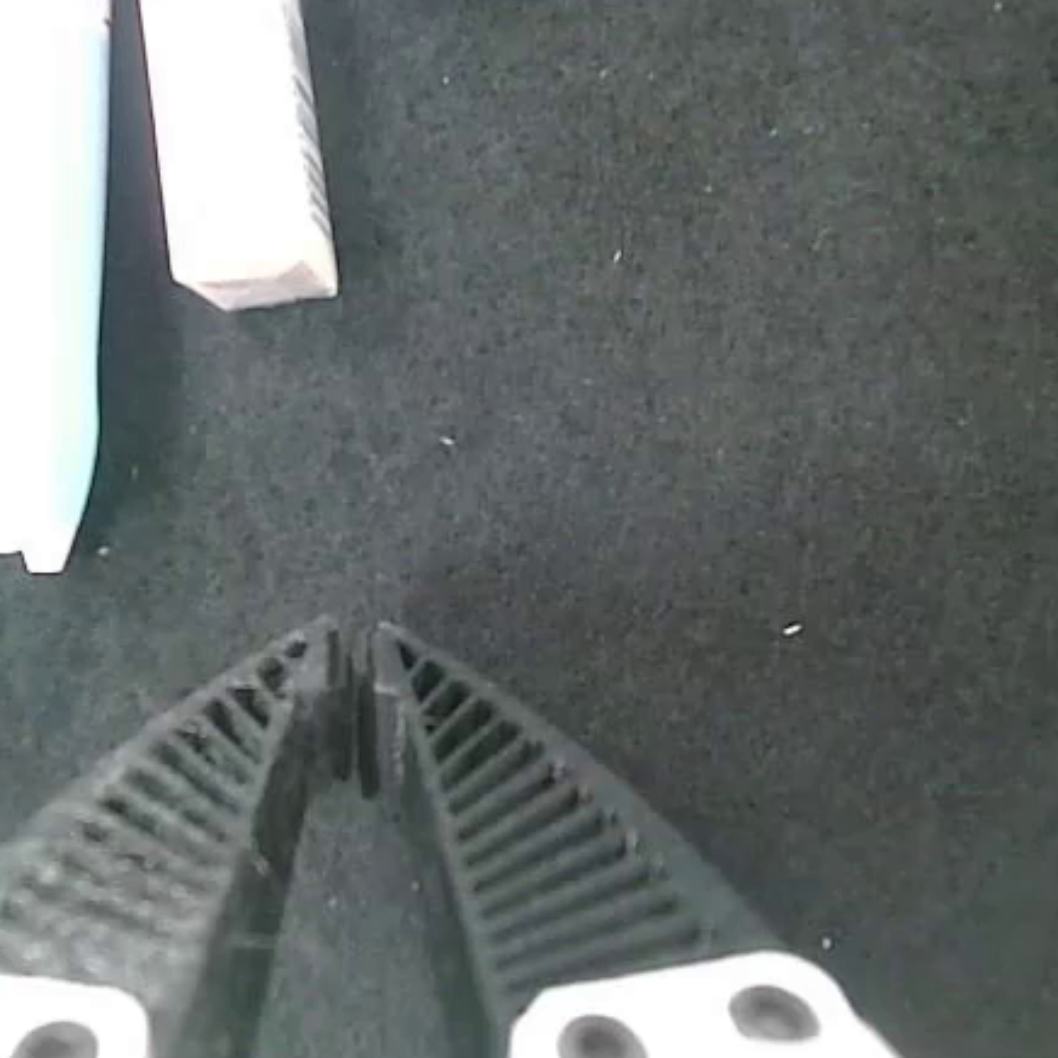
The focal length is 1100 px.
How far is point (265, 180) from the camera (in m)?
0.135
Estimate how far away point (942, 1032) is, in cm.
13.4
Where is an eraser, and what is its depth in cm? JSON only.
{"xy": [234, 112], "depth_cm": 13.6}
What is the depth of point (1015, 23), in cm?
13.8
